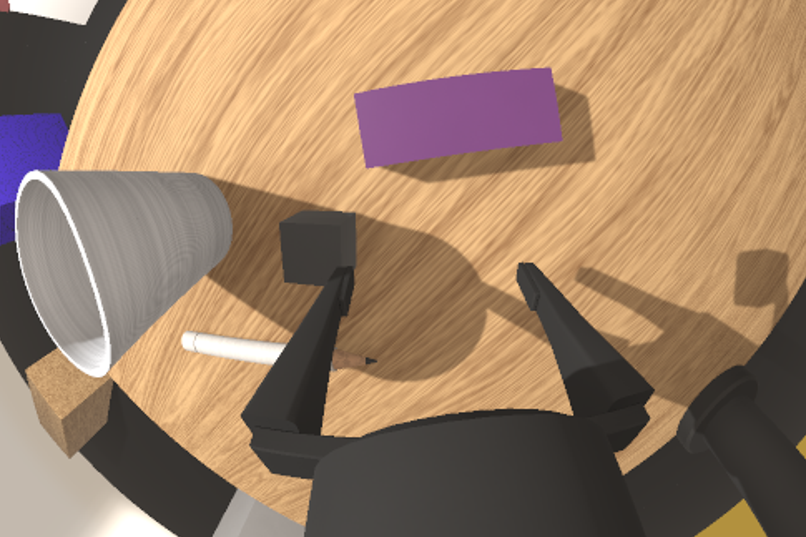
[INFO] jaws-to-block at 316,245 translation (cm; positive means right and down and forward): -4.9, -0.6, 1.2
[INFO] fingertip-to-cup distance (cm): 11.5
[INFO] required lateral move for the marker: left
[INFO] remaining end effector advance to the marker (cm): 1.7
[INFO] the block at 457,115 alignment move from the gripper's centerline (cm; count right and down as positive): 0.9, -5.6
